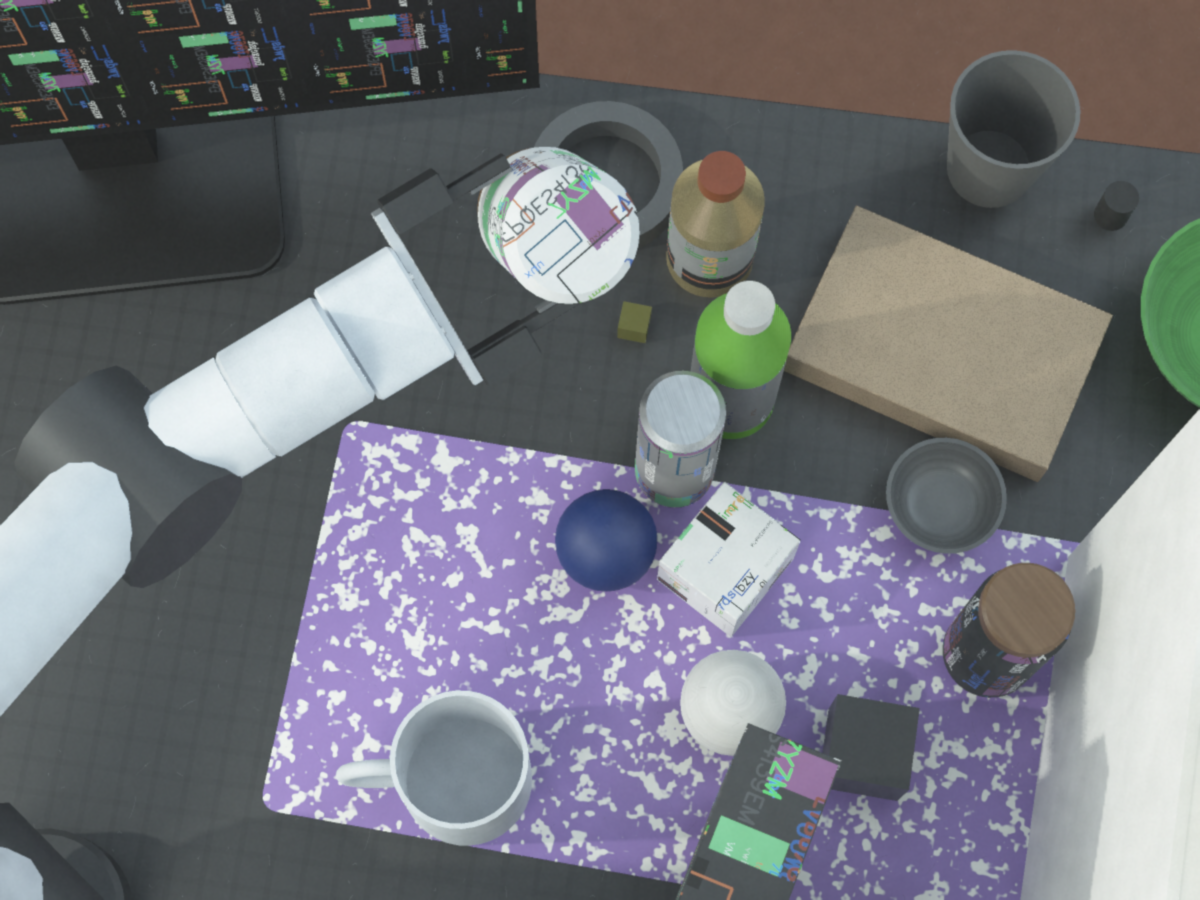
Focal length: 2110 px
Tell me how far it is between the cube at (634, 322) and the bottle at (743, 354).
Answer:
15 centimetres
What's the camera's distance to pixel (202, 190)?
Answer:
147 centimetres
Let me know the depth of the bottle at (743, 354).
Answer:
129 centimetres
